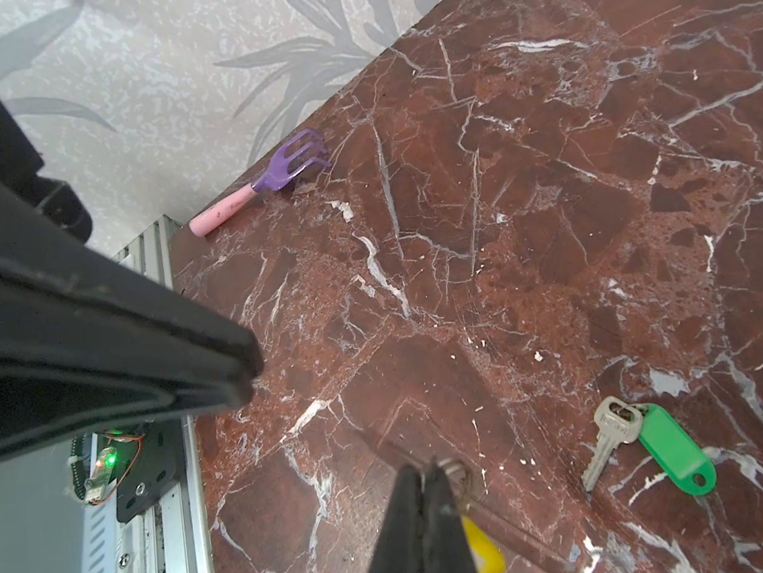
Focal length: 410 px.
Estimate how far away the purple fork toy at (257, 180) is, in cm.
55.6
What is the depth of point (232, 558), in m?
0.32
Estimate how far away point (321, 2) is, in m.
0.60
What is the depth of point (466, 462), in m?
0.28
